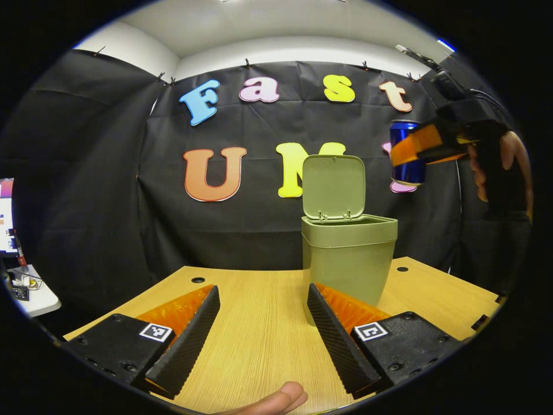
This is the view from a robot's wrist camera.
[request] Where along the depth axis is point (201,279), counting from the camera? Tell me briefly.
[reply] 58cm, roughly.
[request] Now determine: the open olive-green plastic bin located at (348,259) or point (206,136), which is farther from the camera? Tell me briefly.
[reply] Point (206,136) is further.
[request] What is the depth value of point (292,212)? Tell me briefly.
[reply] Roughly 79cm.
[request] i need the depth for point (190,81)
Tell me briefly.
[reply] The depth is 77cm.
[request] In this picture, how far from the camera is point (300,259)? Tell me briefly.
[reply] Roughly 78cm.
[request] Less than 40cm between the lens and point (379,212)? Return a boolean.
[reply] false
